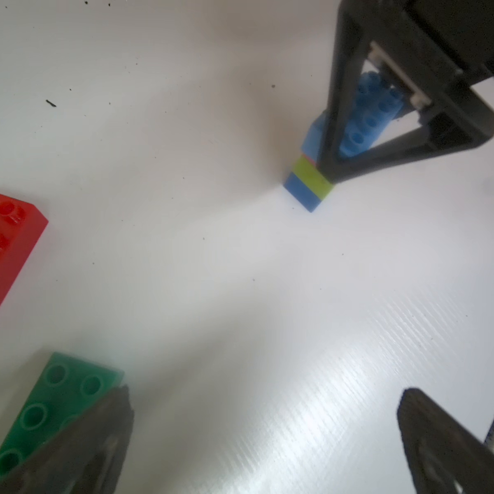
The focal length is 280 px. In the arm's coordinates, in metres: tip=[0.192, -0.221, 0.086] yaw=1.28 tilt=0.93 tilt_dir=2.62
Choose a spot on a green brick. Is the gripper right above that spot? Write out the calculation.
Green brick: at (51, 410)
Going straight down, the gripper lands at: (227, 394)
Error right in the image ≈ -0.081 m
Error up in the image ≈ -0.004 m
Image right, in the arm's axes = (cos(yaw), sin(yaw)) = (cos(1.28), sin(1.28)) = (0.287, 0.958)
Image up, in the arm's axes = (-sin(yaw), cos(yaw)) = (-0.958, 0.287)
Move = error right × image right + error up × image up = -0.081 × (0.287, 0.958) + (-0.004) × (-0.958, 0.287) = (-0.019, -0.079) m
Target = tip + move = (0.192, -0.221) + (-0.019, -0.079) = (0.173, -0.300) m
Distance to move = √((-0.019)² + (-0.079)²) = 0.081 m
Lined up (within 0.02 m)? 0.081 ≥ 0.02, so no
